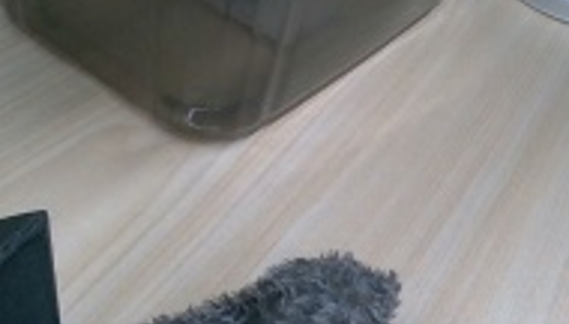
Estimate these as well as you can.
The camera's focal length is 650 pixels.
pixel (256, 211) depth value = 21.0 cm
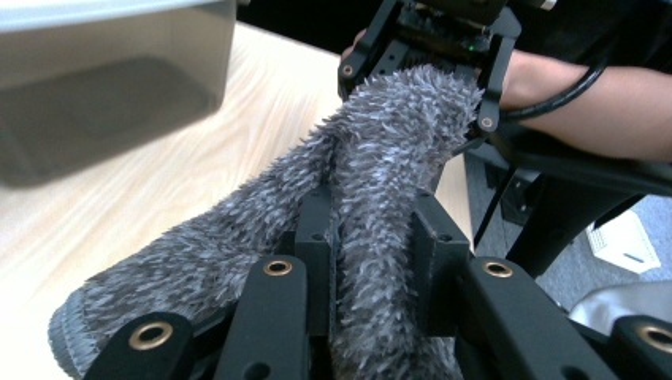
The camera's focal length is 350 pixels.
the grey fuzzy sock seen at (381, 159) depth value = 10.1 cm
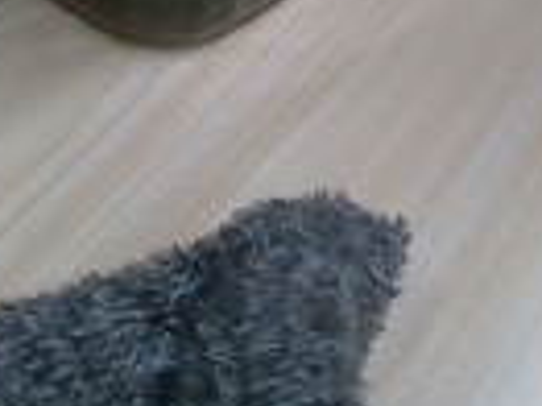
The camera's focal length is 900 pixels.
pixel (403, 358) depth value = 18.9 cm
